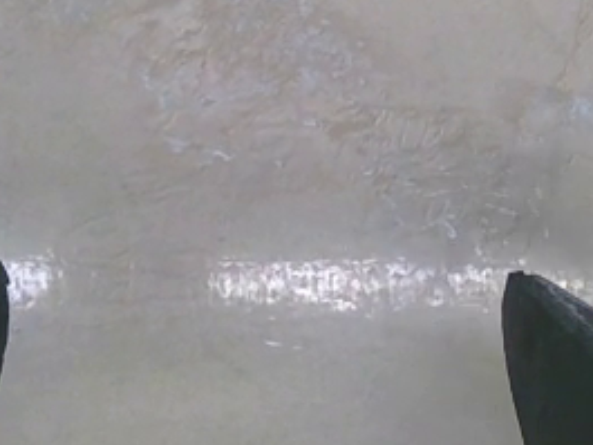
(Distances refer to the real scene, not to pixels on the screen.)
1. How long would a straight line from the point at (500, 372) to the point at (531, 197) be?
7.1 centimeters
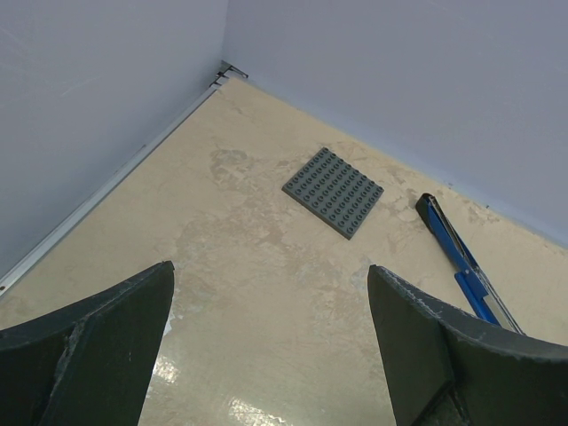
2. How long would a straight line from the point at (423, 112) to the point at (541, 216) be?
31.1 centimeters
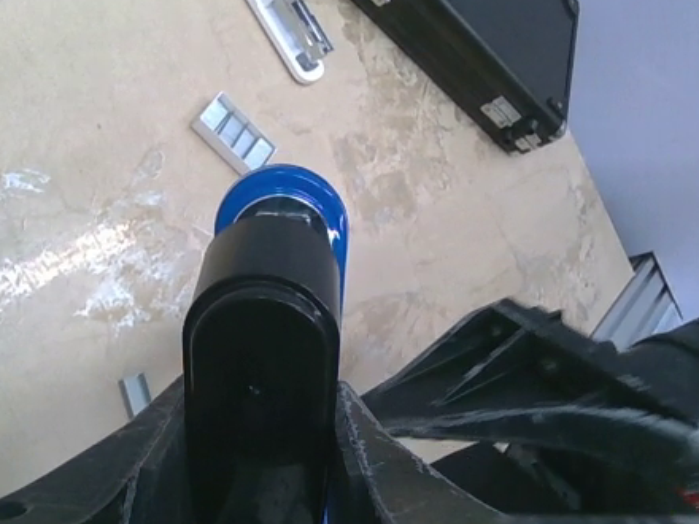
3. How long would a straight line from the point at (450, 462) to the point at (685, 59) be?
60.2 centimeters
